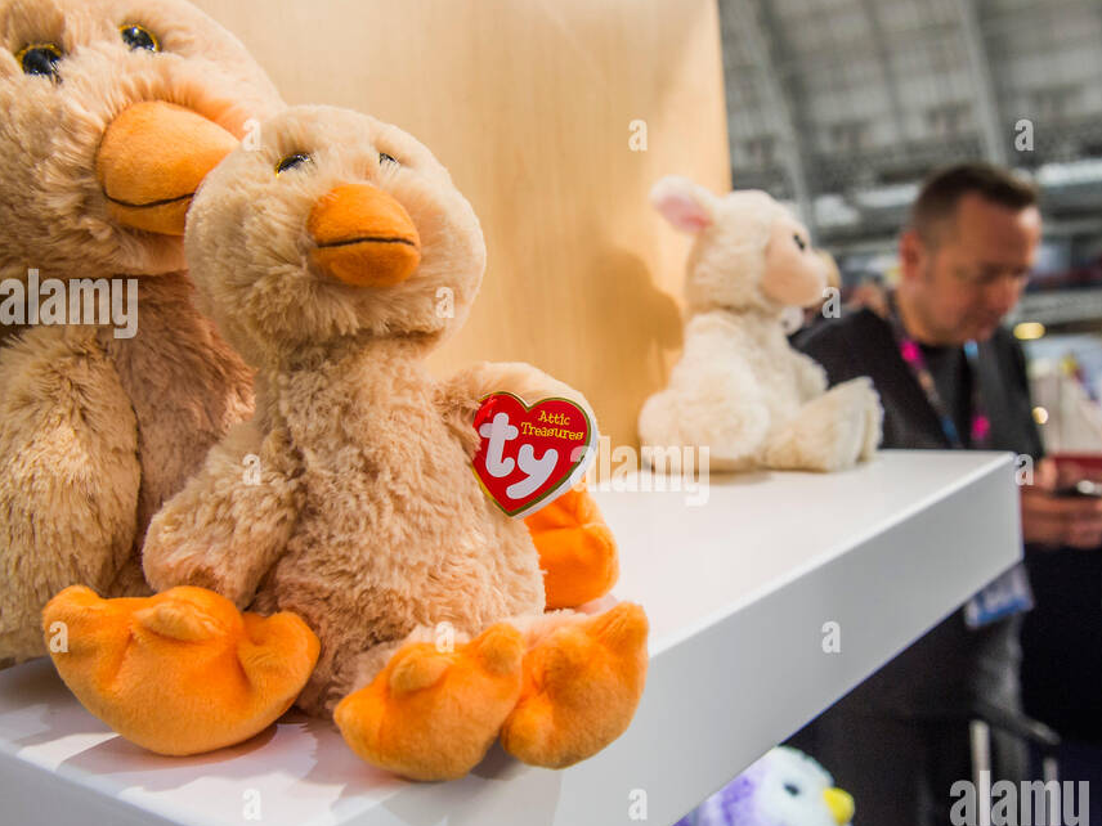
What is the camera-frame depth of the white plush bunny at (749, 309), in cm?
110.0
